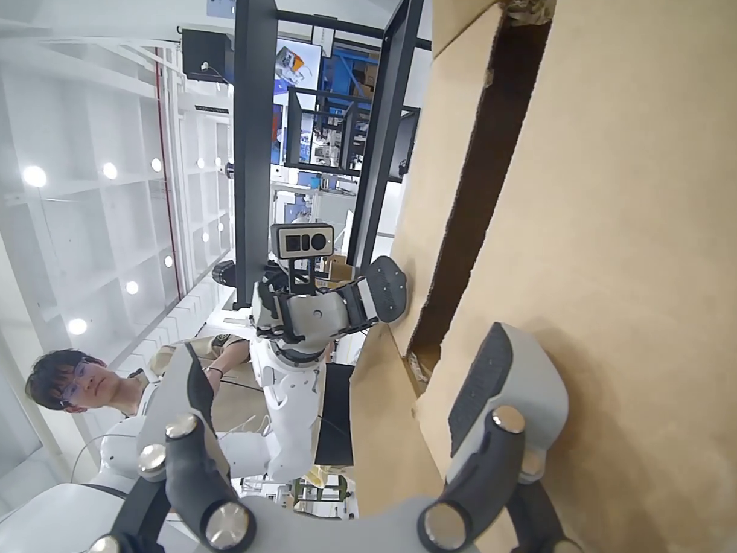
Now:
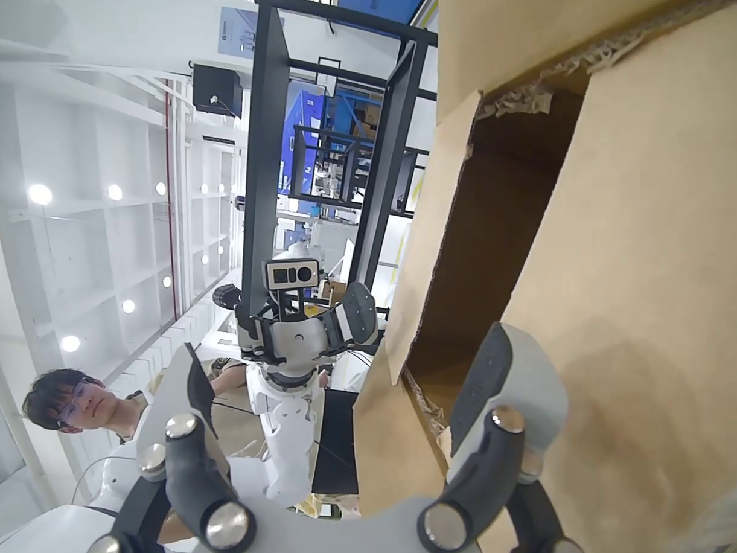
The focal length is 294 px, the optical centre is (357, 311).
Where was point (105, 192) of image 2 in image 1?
[101, 171]
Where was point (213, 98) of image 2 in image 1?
[204, 65]
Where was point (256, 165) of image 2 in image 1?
[244, 129]
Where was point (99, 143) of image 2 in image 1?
[90, 120]
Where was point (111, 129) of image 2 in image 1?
[102, 104]
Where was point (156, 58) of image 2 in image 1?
[143, 25]
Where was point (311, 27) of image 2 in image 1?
out of view
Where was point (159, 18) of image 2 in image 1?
out of view
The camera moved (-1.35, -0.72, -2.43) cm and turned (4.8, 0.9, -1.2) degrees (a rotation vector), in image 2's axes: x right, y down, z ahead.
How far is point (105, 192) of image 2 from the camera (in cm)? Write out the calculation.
Match in image 1: (101, 171)
Lens distortion: too large to triangulate
Depth by eye ~ 356.0 cm
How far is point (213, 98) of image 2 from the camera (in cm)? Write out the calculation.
Match in image 1: (204, 65)
Lens distortion: too large to triangulate
Depth by eye ~ 282.7 cm
